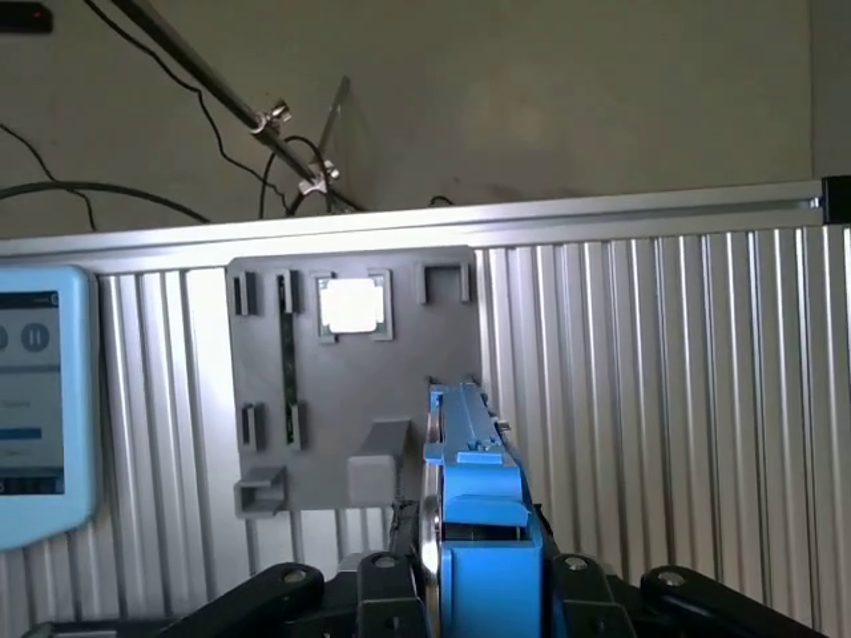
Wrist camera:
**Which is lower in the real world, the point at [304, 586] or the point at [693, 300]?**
point at [693, 300]

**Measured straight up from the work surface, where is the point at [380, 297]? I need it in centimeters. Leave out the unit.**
1.7

